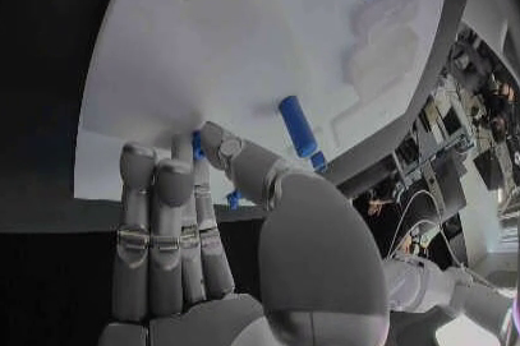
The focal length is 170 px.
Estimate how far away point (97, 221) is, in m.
0.22
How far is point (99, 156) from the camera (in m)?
0.11
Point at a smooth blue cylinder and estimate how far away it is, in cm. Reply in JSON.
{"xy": [304, 141], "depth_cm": 11.1}
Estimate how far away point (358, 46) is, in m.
0.10
